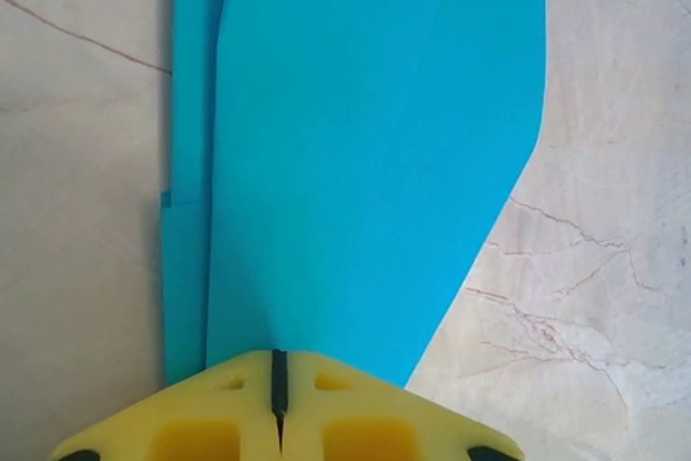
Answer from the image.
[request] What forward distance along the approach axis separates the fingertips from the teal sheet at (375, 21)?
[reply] The teal sheet at (375, 21) is 0.032 meters ahead.
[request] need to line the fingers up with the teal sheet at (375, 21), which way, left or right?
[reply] Should be right.
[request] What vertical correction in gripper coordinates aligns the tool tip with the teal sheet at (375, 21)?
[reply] Shift 0.051 meters up.
